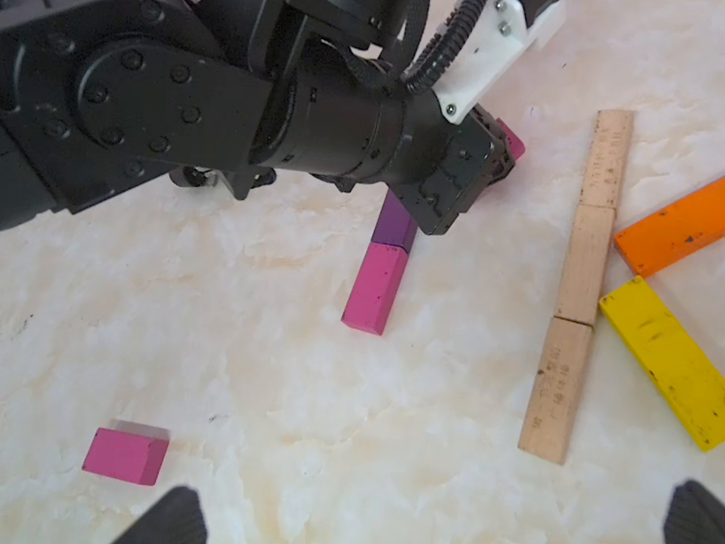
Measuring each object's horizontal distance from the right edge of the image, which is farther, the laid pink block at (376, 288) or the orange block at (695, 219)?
the laid pink block

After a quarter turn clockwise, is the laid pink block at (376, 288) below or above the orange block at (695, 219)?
above

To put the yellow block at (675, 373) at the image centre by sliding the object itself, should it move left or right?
left

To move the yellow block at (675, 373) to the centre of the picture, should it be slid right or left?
left

